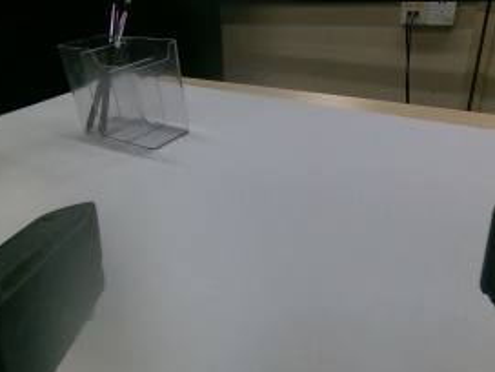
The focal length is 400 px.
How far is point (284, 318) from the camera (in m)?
0.21
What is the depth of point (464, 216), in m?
0.27
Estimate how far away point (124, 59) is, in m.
0.45
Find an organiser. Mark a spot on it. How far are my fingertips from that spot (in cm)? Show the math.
Where the fingertips would meet: pixel (287, 212), depth ~ 11.2 cm
Organiser: pixel (124, 77), depth ~ 38.2 cm
Forward = object depth - fingertip depth = 38.2 - 11.2 = 27.0 cm
Right of the fingertips ~ -13.6 cm
Down from the fingertips ~ -11.4 cm
Straight-line distance = sqrt(forward**2 + right**2 + down**2) = sqrt(27.0**2 + (-13.6)**2 + (-11.4)**2) = 32.3 cm
